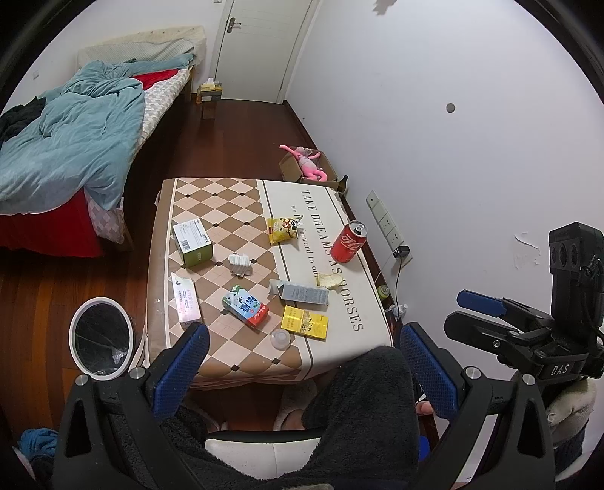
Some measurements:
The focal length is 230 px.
Query: How far is the spot at <399, 215> from where the picture was taken? [inches]
Result: 39.7 inches or so.
Query: Straight-line distance, the spot at <127, 300> to the spot at <285, 140>? [inches]
Result: That's roughly 65.9 inches.
Query: Roughly how far is the spot at <414, 272> from the spot at <234, 207> in the actual scene? [inches]
Result: About 30.8 inches apart.
Query: I'm wondering how far the spot at <399, 215> is from the spot at <363, 207>. [inches]
Result: I get 11.1 inches.
Query: For this image, is the spot at <363, 207> less than 24 inches away from the camera? Write 1 for yes and 0 for no.
Result: 0
Query: Which is closer to where the photo was taken from, the spot at <414, 272> or the spot at <127, 300>?
Result: The spot at <127, 300> is nearer the lens.
